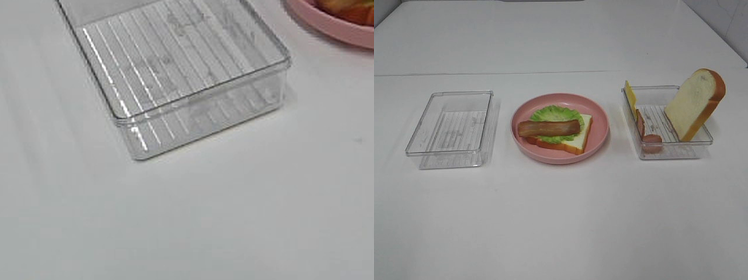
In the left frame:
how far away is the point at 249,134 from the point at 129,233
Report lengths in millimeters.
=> It comes to 117 millimeters.
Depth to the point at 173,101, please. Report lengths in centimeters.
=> The point at 173,101 sits about 44.9 centimeters away.
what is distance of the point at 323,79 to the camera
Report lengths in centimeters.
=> Depth: 51.5 centimeters.
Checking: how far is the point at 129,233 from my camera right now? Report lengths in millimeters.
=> Somewhere near 438 millimeters.
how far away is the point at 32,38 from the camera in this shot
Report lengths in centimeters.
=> Its depth is about 58.8 centimeters.
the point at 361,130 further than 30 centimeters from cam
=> Yes
